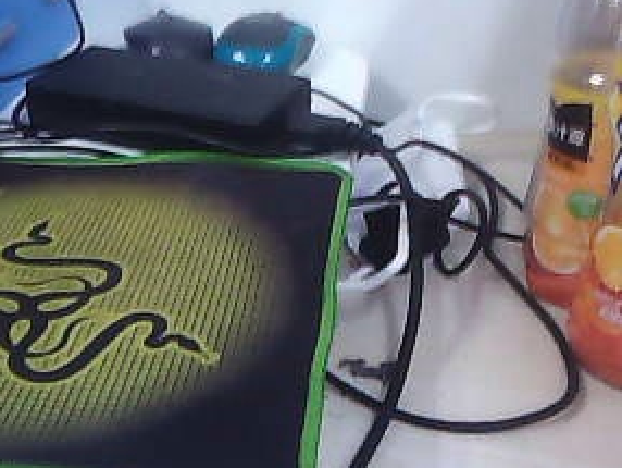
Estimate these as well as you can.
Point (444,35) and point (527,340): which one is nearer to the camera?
point (527,340)
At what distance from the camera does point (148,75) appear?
57.9 cm
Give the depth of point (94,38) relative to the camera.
75.9 cm
